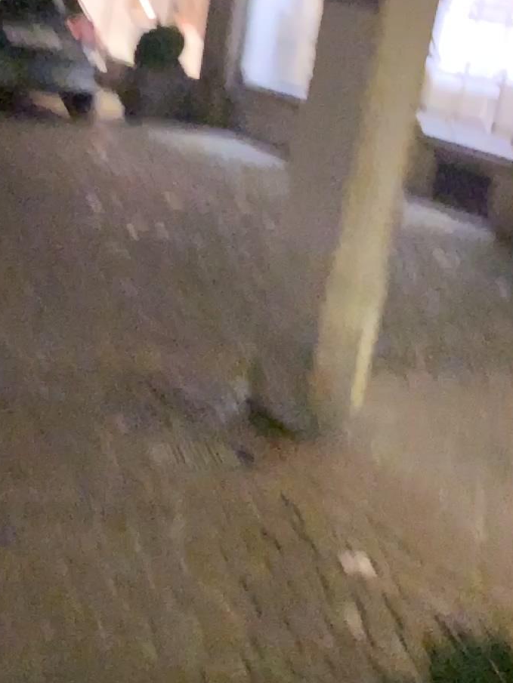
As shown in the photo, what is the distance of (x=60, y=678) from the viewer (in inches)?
93.8

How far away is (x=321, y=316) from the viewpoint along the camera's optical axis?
389cm

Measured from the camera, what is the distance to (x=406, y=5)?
143 inches

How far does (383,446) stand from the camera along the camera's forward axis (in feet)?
13.0

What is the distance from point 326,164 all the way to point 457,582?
1435 mm

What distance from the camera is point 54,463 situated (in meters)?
3.43

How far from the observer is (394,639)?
2.74 m

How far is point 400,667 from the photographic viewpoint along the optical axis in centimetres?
258

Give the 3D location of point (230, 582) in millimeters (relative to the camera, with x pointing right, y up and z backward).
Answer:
(-63, -583, -2887)

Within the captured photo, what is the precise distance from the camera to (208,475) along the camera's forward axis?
352 cm

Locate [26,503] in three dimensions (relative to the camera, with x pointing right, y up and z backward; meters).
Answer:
(-0.60, -0.42, -3.15)

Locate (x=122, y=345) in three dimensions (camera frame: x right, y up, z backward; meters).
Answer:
(-0.52, -0.01, -4.68)

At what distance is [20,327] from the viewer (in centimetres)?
472
